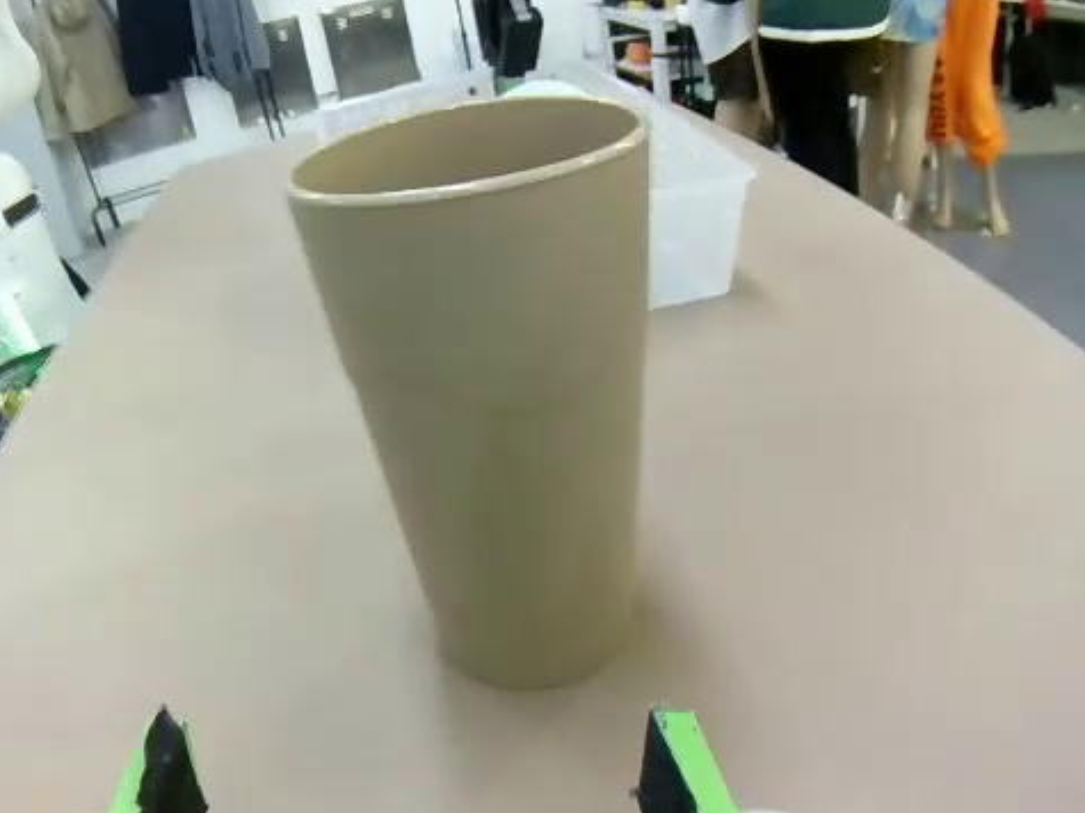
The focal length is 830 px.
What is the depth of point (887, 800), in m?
0.196
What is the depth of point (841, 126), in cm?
175.2
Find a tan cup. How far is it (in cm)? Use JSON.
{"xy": [492, 389], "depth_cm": 17.8}
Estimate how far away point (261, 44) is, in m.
3.329
